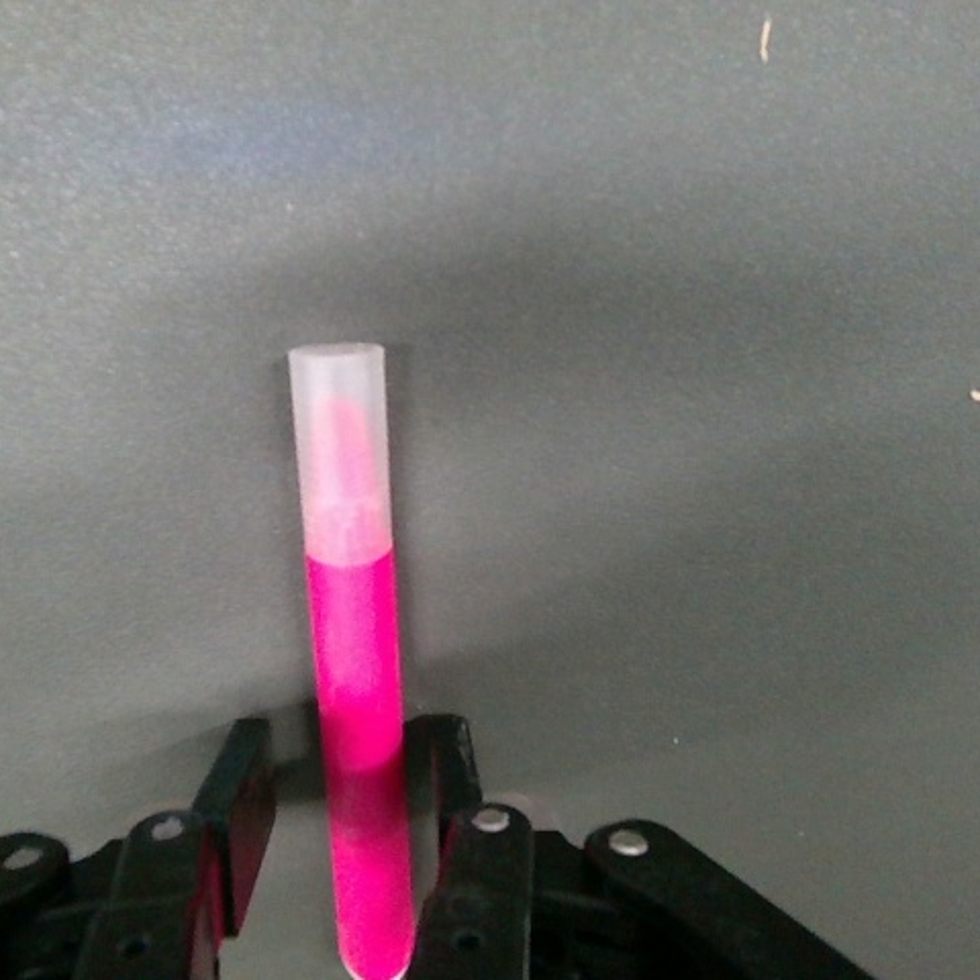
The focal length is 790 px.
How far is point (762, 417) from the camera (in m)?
0.146
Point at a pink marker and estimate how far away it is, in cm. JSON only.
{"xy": [356, 695], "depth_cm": 14.4}
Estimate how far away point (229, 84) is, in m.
0.125
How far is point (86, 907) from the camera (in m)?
0.106
